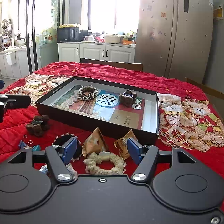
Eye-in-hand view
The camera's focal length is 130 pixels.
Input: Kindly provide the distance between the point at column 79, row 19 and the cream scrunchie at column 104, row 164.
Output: Close to 8.4 feet.
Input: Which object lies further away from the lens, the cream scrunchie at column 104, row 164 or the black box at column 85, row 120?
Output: The farther one is the black box.
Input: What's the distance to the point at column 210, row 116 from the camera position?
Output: Somewhere near 1.2 feet.
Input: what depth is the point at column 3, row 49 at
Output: Approximately 7.4 feet.
